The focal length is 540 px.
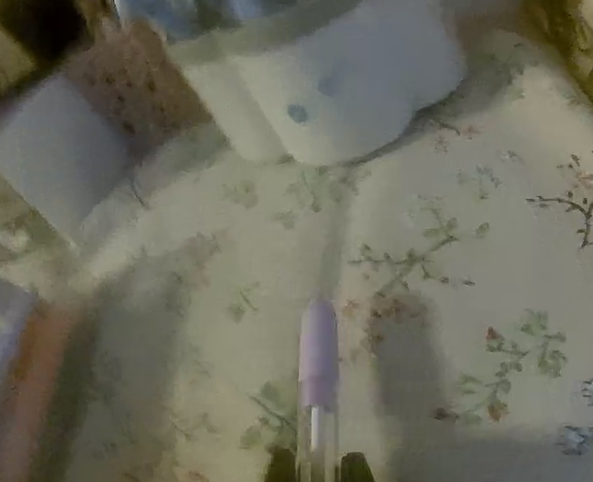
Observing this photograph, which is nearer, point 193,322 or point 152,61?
point 193,322

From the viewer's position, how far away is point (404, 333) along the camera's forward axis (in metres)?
0.195

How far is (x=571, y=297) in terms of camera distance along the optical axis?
0.172 meters

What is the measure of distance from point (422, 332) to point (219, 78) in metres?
0.164

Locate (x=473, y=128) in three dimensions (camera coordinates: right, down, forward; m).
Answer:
(0.086, -0.058, 0.257)

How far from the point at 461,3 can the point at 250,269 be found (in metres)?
0.233

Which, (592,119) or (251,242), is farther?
(251,242)

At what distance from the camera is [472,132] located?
0.255m

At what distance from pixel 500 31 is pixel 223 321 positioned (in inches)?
8.64

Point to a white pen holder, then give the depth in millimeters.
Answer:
(331, 81), 243 millimeters

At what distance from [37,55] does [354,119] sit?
24.6cm

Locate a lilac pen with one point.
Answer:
(318, 372)

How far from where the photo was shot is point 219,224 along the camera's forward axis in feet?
0.975

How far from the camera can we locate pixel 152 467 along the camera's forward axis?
8.00 inches

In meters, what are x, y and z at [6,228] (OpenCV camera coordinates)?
(-0.213, -0.017, 0.362)

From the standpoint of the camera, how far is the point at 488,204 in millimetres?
220

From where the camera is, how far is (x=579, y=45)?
0.236 m

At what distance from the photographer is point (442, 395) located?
0.558 ft

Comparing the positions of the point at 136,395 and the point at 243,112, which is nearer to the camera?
the point at 136,395
